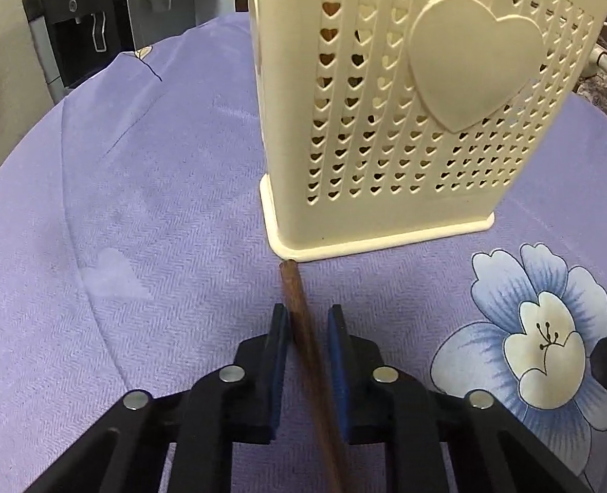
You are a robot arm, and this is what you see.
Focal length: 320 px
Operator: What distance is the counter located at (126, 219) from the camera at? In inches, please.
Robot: Around 6.2 in.
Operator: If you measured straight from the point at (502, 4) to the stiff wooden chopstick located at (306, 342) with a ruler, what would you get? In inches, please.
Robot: That's roughly 5.4 in.
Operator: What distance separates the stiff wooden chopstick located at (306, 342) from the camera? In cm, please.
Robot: I'd say 12.3 cm.
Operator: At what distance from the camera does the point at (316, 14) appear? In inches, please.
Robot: About 2.4 in.
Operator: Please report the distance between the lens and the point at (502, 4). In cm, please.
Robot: Roughly 5.7 cm.
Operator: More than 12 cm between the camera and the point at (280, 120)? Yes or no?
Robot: No.
